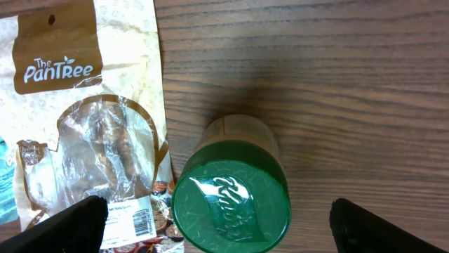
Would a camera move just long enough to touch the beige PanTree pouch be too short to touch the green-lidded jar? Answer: No.
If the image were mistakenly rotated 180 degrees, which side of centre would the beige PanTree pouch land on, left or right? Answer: Right.
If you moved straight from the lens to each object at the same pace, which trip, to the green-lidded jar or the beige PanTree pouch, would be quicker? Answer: The green-lidded jar.
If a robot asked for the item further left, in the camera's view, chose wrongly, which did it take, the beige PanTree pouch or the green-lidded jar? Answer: The green-lidded jar.
